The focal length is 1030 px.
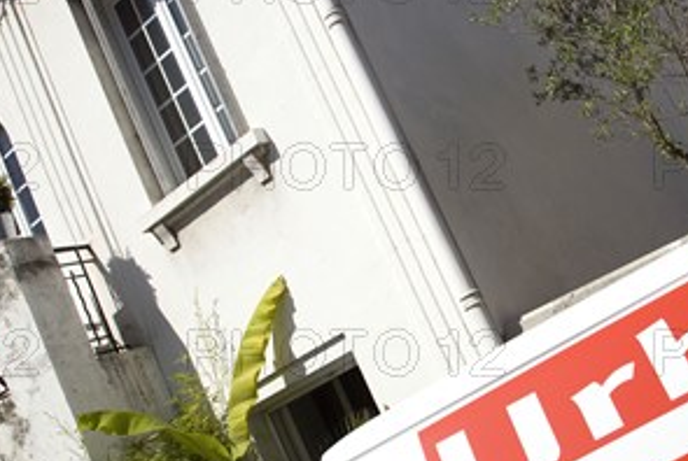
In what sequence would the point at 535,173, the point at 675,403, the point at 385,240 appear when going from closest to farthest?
the point at 675,403 → the point at 385,240 → the point at 535,173

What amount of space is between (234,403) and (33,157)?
11.8ft

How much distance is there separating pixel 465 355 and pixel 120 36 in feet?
14.8

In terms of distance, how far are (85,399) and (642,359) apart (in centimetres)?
623

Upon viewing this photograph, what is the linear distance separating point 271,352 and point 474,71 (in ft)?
10.0

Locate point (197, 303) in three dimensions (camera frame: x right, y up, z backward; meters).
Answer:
(-1.23, -0.62, -8.80)

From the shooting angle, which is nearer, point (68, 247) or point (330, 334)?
point (330, 334)

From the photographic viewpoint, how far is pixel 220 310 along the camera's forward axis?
28.5 ft

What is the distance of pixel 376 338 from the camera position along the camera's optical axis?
7694 mm

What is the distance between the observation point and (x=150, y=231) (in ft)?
29.7

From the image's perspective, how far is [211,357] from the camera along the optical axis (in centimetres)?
875

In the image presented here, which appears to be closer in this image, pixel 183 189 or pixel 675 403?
pixel 675 403

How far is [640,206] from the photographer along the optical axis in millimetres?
10287

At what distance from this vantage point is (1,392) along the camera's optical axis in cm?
966

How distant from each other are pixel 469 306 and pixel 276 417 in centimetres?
232

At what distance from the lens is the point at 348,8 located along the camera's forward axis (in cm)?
803

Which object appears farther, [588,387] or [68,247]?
[68,247]

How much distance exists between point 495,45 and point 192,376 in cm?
407

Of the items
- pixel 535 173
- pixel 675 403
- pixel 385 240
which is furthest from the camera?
pixel 535 173

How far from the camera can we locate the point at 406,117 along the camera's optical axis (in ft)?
26.0

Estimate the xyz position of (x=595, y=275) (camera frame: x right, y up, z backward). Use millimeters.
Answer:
(2265, -409, -9169)

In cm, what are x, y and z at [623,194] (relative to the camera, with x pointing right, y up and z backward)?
(279, 36, -1014)

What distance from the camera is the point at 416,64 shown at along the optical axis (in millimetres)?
8453
